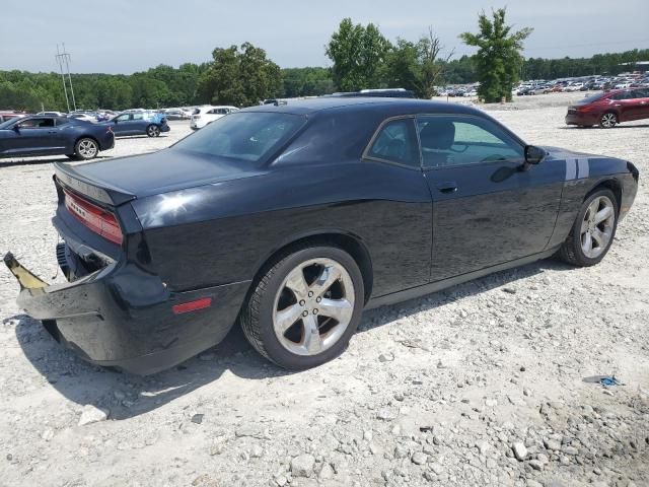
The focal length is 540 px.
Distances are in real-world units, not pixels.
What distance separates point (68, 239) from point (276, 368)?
4.63ft

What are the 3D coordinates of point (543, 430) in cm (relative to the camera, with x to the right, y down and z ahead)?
(105, 90, 262)

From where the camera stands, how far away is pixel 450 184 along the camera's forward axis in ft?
11.8

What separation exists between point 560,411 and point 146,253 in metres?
2.20

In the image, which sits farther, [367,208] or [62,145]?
[62,145]

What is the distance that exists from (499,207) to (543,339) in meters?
0.96

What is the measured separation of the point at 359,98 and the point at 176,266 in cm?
200

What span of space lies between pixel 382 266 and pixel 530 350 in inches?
42.3

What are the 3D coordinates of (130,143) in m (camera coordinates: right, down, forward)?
(-7.87, -4.05, 21.98)

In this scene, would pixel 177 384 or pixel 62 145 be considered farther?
pixel 62 145

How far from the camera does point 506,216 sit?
3939 mm

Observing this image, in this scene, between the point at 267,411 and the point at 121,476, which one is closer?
the point at 121,476

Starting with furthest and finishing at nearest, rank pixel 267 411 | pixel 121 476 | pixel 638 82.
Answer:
pixel 638 82
pixel 267 411
pixel 121 476

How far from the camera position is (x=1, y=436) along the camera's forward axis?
104 inches

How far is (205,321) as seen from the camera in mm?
2732

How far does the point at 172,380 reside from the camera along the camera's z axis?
10.2 feet

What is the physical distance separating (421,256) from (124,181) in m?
1.85

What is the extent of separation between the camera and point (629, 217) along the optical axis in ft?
20.9

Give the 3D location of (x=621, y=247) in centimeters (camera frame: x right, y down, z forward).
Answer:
(295, 4, 539)

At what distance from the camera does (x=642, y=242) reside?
18.0 feet

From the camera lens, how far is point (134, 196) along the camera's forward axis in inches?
101

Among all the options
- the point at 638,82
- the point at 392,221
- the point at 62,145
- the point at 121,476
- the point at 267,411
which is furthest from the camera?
the point at 638,82

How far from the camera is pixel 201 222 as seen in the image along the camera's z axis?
2635 mm
